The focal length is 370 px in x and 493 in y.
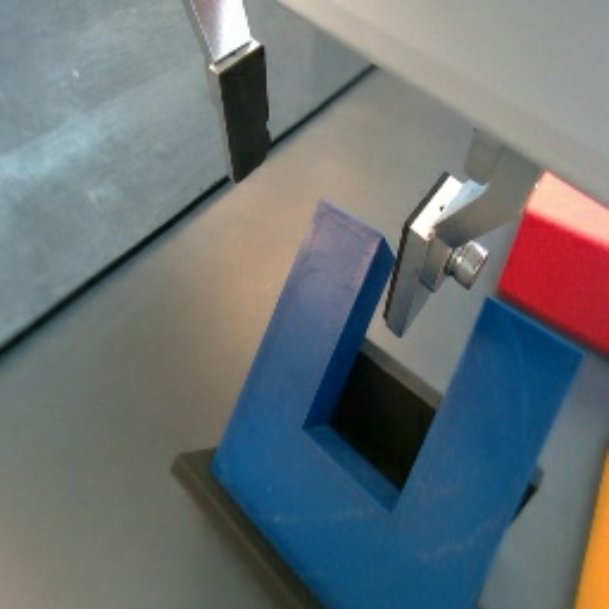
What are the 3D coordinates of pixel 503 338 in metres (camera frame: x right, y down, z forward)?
(0.067, 0.009, 0.120)

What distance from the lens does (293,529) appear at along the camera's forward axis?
0.460 ft

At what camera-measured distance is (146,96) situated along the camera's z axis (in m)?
0.298

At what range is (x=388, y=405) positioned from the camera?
174 mm

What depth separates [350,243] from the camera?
0.479 ft

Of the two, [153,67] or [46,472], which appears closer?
[46,472]

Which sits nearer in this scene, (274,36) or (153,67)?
(153,67)

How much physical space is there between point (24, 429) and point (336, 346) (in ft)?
0.600

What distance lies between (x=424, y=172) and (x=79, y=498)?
31.7 centimetres

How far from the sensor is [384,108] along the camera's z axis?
404mm

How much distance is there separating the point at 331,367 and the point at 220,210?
0.197 m

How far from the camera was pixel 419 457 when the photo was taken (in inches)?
4.94

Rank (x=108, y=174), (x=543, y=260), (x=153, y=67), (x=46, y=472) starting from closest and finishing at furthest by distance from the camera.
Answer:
(x=46, y=472) < (x=543, y=260) < (x=108, y=174) < (x=153, y=67)

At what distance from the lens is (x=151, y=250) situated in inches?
11.22

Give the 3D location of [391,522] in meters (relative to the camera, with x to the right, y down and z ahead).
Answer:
(0.032, 0.056, 0.126)

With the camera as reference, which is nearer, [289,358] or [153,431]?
[289,358]

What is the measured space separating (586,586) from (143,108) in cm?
35.0

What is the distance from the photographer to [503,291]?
0.817ft

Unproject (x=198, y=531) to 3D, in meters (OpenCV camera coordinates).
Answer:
(-0.047, 0.081, 0.176)

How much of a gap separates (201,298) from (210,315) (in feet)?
0.048

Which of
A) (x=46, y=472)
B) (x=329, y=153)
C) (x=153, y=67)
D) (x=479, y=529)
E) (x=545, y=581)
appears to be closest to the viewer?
(x=479, y=529)

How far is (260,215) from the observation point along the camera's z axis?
1.007 feet

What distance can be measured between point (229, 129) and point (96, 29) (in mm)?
201
